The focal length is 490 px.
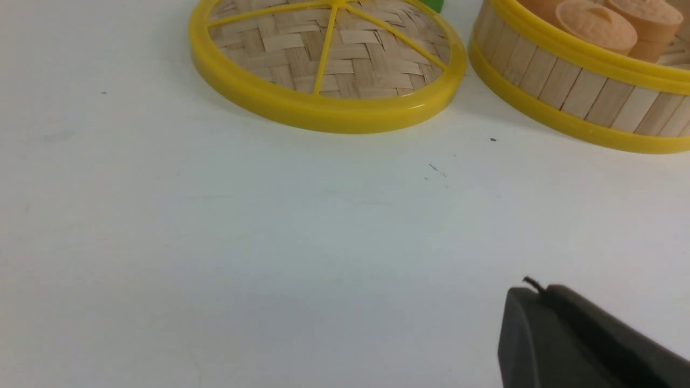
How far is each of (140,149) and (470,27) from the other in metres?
0.328

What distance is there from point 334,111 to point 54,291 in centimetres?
18.5

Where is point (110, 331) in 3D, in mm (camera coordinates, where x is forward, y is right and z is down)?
(211, -102, 57)

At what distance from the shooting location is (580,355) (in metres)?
0.088

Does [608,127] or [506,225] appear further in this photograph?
[608,127]

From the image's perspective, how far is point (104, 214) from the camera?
254 mm

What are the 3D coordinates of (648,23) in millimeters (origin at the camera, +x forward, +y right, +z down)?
(372, 230, -135)

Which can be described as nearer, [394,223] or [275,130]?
[394,223]

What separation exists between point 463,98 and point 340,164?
0.133 metres

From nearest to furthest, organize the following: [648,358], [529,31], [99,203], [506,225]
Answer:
[648,358] < [99,203] < [506,225] < [529,31]

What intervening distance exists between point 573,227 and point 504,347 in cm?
21.0

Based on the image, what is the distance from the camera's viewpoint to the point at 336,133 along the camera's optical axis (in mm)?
327

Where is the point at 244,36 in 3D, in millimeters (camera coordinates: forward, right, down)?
(347, -73, -116)

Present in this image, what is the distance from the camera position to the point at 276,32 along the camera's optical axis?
0.349 metres

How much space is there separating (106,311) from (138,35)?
0.243 m

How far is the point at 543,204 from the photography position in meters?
0.308

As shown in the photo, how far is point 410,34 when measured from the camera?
0.380m

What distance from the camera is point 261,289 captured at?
0.236 metres

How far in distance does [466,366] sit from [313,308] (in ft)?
0.247

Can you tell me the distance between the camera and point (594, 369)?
0.279 feet

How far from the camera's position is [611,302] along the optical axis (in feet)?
0.858

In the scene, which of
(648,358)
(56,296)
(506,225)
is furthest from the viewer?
(506,225)

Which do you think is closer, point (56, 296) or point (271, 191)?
point (56, 296)
